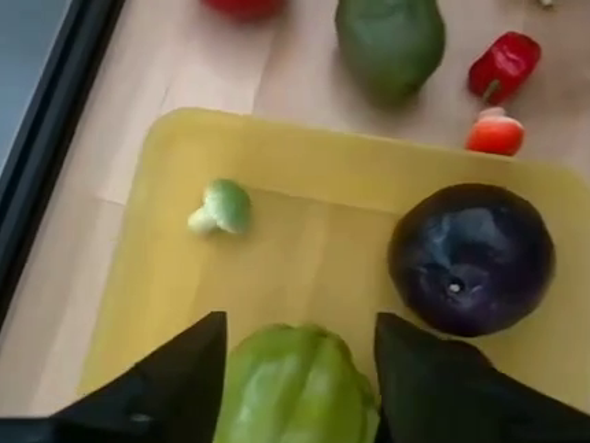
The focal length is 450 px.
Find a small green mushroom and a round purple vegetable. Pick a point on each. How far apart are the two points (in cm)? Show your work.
Small green mushroom: at (225, 211), depth ≈ 22.9 cm
Round purple vegetable: at (472, 262), depth ≈ 17.8 cm
Offset in the image plane ≈ 10.7 cm
Depth offset = 22.9 - 17.8 = 5.1 cm
Total distance = sqrt(offset in the image plane^2 + depth offset^2) = sqrt(10.7^2 + 5.1^2) = 11.9 cm
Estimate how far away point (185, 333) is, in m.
0.09
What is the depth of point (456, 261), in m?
0.18
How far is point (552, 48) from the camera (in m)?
0.25
